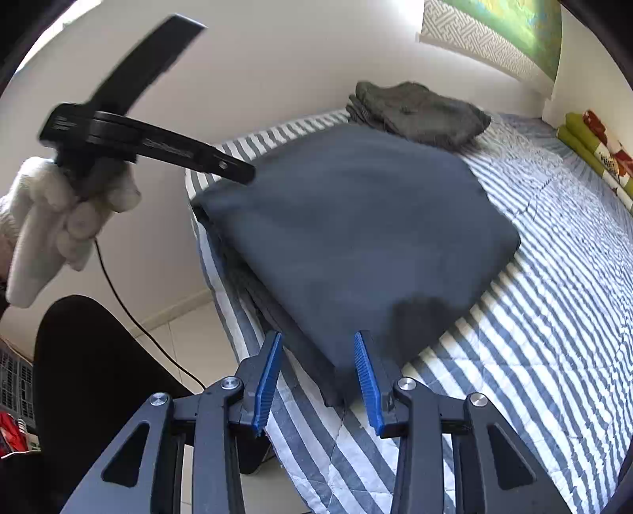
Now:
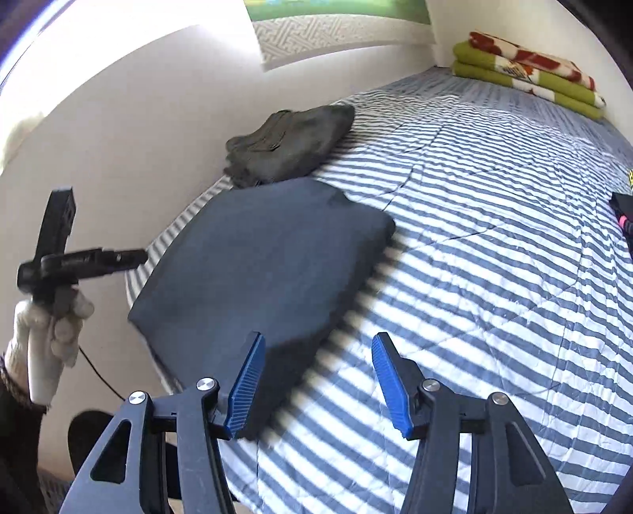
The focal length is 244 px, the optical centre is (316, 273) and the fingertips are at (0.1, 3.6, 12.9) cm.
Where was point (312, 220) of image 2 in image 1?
[459, 197]
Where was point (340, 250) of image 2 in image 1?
[486, 240]
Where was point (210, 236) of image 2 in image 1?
[335, 156]
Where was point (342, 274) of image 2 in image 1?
[484, 264]
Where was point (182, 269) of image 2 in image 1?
[289, 172]
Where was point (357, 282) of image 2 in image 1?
[489, 279]
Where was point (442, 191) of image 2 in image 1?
[549, 237]
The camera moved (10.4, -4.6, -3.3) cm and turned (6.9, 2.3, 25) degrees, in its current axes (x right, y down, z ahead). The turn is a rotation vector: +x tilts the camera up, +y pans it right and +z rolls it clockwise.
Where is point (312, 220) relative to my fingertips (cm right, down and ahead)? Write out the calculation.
Match in image 1: (459, 197)
Lens distortion: too large to triangulate
Depth ≈ 25.5 cm
Right of the camera ≈ -0.4 cm
Down from the camera ≈ -5.7 cm
Offset = (right, down, depth) − fingertips = (-0.4, -5.7, 25.5) − (0.1, 3.6, 12.9) = (-0.5, -9.3, 12.6) cm
Would the fingertips close on that exact spot? no
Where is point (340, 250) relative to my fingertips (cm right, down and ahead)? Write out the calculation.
Match in image 1: (486, 240)
Lens distortion: too large to triangulate
Depth ≈ 23.0 cm
Right of the camera = (x − centre x) × depth / focal length = (340 − 316) × 23.0 / 244 = 2.3 cm
Down from the camera = (y − centre y) × depth / focal length = (250 − 273) × 23.0 / 244 = -2.2 cm
Offset = (right, down, depth) − fingertips = (2.3, -2.2, 23.0) − (0.1, 3.6, 12.9) = (2.2, -5.8, 10.1) cm
Would the fingertips close on that exact spot? no
